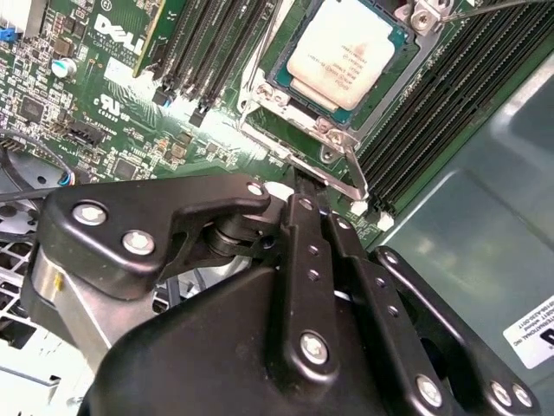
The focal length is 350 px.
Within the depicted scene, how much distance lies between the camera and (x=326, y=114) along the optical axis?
0.19 metres

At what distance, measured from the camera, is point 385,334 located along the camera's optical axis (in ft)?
0.25

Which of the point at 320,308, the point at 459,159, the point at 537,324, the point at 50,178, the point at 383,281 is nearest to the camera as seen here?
the point at 320,308

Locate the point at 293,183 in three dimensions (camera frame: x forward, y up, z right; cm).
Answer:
(14.8, 1.0, 0.7)

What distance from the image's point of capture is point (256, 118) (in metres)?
0.19

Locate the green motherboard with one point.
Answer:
(113,104)

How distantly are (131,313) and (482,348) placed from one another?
91 mm

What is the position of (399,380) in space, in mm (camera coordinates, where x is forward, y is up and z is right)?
(65, -33, 24)

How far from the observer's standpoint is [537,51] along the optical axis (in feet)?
0.57

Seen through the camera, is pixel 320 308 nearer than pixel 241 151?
Yes

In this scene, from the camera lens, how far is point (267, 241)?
11.7 cm

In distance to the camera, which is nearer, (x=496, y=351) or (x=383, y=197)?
(x=496, y=351)

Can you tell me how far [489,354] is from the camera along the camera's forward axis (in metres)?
0.09

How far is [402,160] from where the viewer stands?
0.20 m

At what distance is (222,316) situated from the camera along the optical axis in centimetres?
6.8

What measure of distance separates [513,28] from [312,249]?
0.16 m

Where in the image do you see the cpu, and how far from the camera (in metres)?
(342, 53), 0.168 metres

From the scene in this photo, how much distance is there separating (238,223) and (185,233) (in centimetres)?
2.2

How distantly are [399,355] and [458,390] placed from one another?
3.0cm
